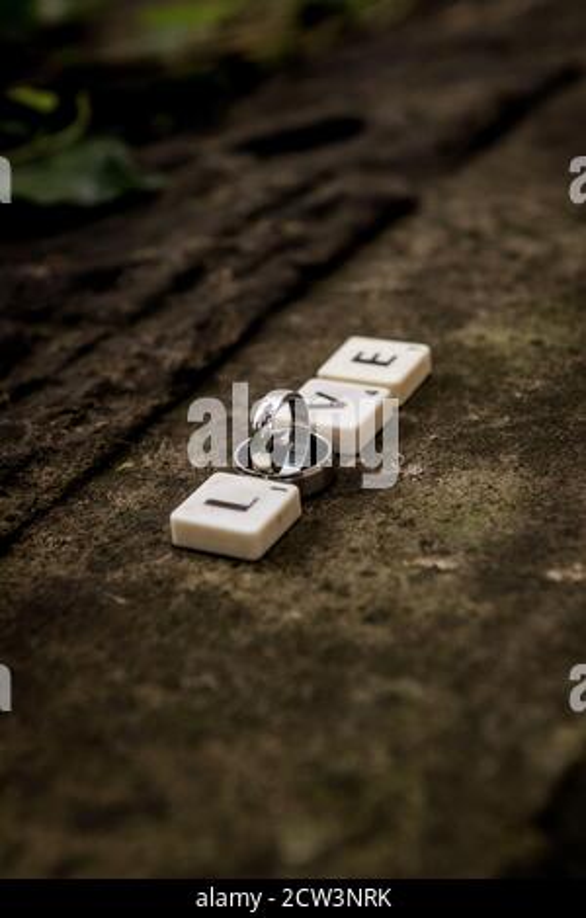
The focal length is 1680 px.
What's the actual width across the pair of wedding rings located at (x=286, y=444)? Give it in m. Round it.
About 0.02 m across.
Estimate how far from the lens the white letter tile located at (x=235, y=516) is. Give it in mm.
Looks like 306 mm.
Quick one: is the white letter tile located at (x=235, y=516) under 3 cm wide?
yes
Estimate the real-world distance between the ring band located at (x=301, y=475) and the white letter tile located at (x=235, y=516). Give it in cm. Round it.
Approximately 2 cm.
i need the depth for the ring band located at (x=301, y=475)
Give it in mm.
Maybe 322 mm.
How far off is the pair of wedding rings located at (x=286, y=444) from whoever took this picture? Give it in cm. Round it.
32 cm from the camera.
